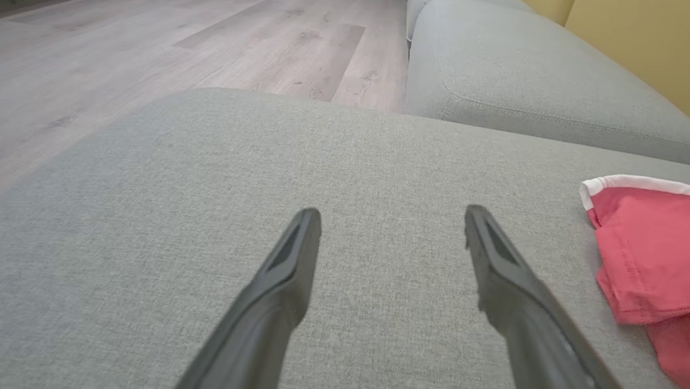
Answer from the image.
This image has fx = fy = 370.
**Question:** In the actual world, the spot at (147, 187) is how far from the spot at (446, 321)?
A: 7 cm
B: 23 cm
C: 3 cm
D: 12 cm
**Answer:** B

**Question:** Verify: the spot at (157, 46) has smaller depth from the camera than the spot at (227, 21).
A: Yes
B: No
**Answer:** A

**Question:** Tell which is farther away: the spot at (491, 109) or the spot at (147, 187).
A: the spot at (147, 187)
B: the spot at (491, 109)
**Answer:** B

**Question:** Work out how far the spot at (141, 342) is from the camera's viewpoint.
A: 10 cm
B: 2 cm
C: 5 cm
D: 19 cm
**Answer:** D

**Question:** Say the depth of the spot at (446, 321).
A: 40 cm
B: 20 cm
**Answer:** B

**Question:** Depth estimate for the spot at (154, 58), please.
A: 275 cm
B: 148 cm
**Answer:** B

